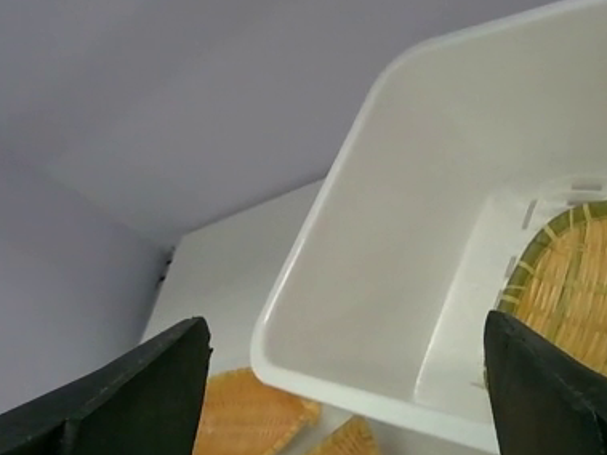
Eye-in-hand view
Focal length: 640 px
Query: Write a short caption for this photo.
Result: A gripper reaches toward a white bin with a woven item inside, on a white surface.
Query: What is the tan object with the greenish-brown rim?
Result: It looks like a woven basket or tray, made of something like bamboo or wicker.
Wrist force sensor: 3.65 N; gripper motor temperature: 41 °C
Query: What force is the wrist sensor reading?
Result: 3.65 N
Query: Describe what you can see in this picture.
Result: Two dark gripper fingers frame the bottom of a tilted view of a white open container holding a woven tan item with a darker rim, with more tan woven pieces on the white surface beside it and plain greyish walls behind.
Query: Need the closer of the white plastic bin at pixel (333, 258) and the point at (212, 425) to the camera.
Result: The white plastic bin at pixel (333, 258)
